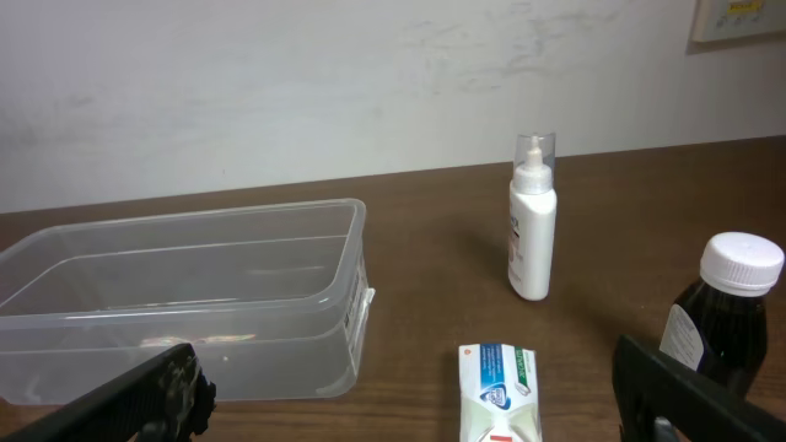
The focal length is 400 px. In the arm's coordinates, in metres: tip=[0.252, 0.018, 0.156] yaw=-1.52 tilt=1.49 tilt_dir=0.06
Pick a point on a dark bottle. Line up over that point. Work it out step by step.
Dark bottle: pixel (714, 339)
Spot straight below the gripper: below the picture
Error right in the picture ≈ 0.162 m
Error up in the picture ≈ 0.089 m
Picture right, in the arm's axes = (cos(yaw), sin(yaw)) = (cos(-1.52), sin(-1.52)) = (0.051, -0.999)
Picture up, in the arm's axes = (-sin(yaw), cos(yaw)) = (0.999, 0.051)
Move = error right × picture right + error up × picture up = 0.162 × (0.051, -0.999) + 0.089 × (0.999, 0.051) = (0.097, -0.157) m
New position = tip + move = (0.252, 0.018) + (0.097, -0.157) = (0.349, -0.139) m
Length of the move = √(0.097² + (-0.157)²) = 0.185 m
Already lined up (within 0.02 m)? 0.185 ≥ 0.02, so no
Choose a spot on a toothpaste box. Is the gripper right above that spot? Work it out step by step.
Toothpaste box: pixel (498, 373)
Spot straight below the gripper: below the picture
Error right in the picture ≈ 0.049 m
Error up in the picture ≈ 0.104 m
Picture right, in the arm's axes = (cos(yaw), sin(yaw)) = (cos(-1.52), sin(-1.52)) = (0.051, -0.999)
Picture up, in the arm's axes = (-sin(yaw), cos(yaw)) = (0.999, 0.051)
Move = error right × picture right + error up × picture up = 0.049 × (0.051, -0.999) + 0.104 × (0.999, 0.051) = (0.106, -0.044) m
New position = tip + move = (0.252, 0.018) + (0.106, -0.044) = (0.358, -0.026) m
Length of the move = √(0.106² + (-0.044)²) = 0.115 m
Lined up (within 0.02 m)? 0.115 ≥ 0.02, so no
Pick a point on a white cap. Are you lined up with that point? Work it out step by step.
White cap: pixel (743, 257)
Spot straight below the gripper: below the picture
Error right in the picture ≈ 0.166 m
Error up in the picture ≈ 0.095 m
Picture right, in the arm's axes = (cos(yaw), sin(yaw)) = (cos(-1.52), sin(-1.52)) = (0.051, -0.999)
Picture up, in the arm's axes = (-sin(yaw), cos(yaw)) = (0.999, 0.051)
Move = error right × picture right + error up × picture up = 0.166 × (0.051, -0.999) + 0.095 × (0.999, 0.051) = (0.103, -0.161) m
New position = tip + move = (0.252, 0.018) + (0.103, -0.161) = (0.355, -0.143) m
Length of the move = √(0.103² + (-0.161)²) = 0.191 m
Lined up (within 0.02 m)? 0.191 ≥ 0.02, so no
